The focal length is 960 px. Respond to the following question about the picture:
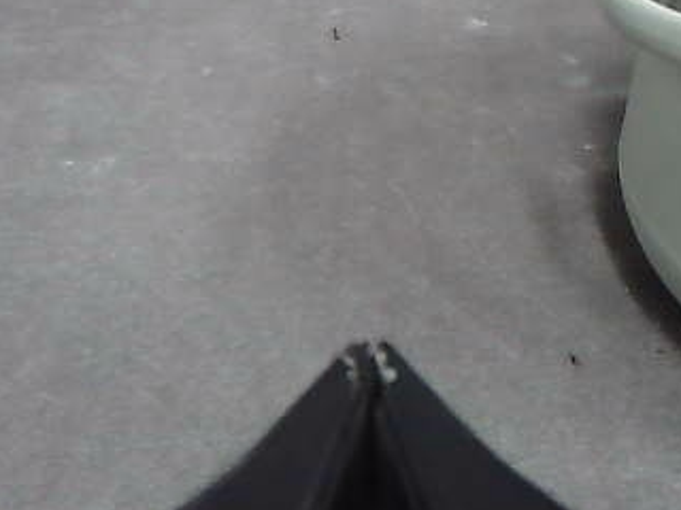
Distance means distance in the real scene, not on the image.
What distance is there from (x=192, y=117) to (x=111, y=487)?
8.17 inches

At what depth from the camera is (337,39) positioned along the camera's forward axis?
0.503 metres

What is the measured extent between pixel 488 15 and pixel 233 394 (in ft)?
0.994

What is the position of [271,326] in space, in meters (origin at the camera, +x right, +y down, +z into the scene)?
(-0.023, 0.023, 0.321)

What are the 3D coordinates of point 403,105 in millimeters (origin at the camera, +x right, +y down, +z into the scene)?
(29, -69, 441)

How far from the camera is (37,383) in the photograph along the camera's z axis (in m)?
0.302

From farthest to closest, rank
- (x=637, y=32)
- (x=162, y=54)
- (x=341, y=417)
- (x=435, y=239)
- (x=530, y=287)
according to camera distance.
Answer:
1. (x=162, y=54)
2. (x=435, y=239)
3. (x=530, y=287)
4. (x=637, y=32)
5. (x=341, y=417)

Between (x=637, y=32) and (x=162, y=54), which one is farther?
(x=162, y=54)

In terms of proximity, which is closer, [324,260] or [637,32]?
[637,32]

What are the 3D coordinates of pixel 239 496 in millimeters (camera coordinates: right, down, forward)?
(-9, 22, 92)

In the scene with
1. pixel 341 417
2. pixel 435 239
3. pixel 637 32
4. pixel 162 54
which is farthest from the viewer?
pixel 162 54

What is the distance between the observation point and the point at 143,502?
0.266 m

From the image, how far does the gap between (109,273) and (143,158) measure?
78 millimetres

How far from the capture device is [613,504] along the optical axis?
0.858ft

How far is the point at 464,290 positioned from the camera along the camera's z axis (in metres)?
0.334

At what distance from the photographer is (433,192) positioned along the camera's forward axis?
38.2cm

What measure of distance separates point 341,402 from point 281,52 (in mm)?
399

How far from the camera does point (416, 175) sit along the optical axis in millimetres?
392

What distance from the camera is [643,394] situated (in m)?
0.293

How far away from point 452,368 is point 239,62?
23.8 cm

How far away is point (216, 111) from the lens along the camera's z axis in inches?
17.30

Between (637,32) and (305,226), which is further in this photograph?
(305,226)

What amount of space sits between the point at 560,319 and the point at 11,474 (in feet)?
0.570
